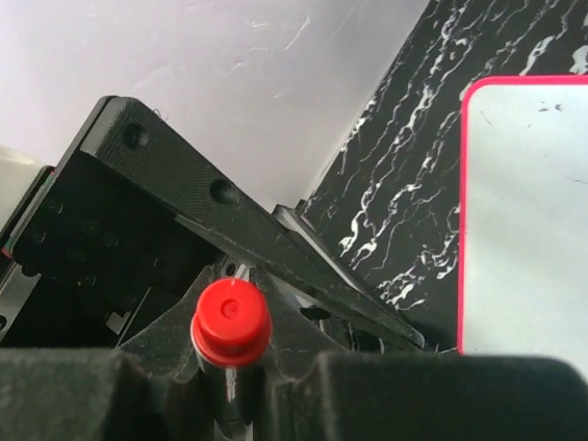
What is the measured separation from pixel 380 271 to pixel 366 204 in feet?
0.35

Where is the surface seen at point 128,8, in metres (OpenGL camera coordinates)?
(-0.208, 0.266, -0.541)

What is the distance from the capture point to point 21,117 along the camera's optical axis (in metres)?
0.54

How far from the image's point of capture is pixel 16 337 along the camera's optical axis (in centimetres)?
13.9

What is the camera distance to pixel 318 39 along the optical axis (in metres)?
0.69

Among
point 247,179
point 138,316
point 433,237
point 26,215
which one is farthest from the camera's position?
point 247,179

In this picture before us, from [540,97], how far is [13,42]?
21.59 inches

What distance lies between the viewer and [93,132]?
13.2 centimetres

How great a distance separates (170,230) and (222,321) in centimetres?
8.7

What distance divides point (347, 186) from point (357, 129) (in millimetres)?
96

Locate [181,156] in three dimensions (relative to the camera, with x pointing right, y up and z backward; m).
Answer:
(-0.036, 0.020, -0.139)

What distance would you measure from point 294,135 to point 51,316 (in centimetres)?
65.0

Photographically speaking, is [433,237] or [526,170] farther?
[433,237]

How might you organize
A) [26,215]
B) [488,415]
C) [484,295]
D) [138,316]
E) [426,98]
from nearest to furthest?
[488,415]
[26,215]
[138,316]
[484,295]
[426,98]

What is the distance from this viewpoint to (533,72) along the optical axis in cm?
55.0

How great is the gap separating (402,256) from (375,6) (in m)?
0.39

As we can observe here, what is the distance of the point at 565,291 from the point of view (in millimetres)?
387

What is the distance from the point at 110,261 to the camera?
145 mm

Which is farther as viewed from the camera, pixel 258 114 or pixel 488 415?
pixel 258 114

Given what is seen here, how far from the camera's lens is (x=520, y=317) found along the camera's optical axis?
1.407 ft

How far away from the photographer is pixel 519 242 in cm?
40.5

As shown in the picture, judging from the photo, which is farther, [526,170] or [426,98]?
[426,98]

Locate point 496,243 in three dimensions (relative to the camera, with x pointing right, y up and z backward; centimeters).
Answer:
(17.8, -2.1, -42.2)
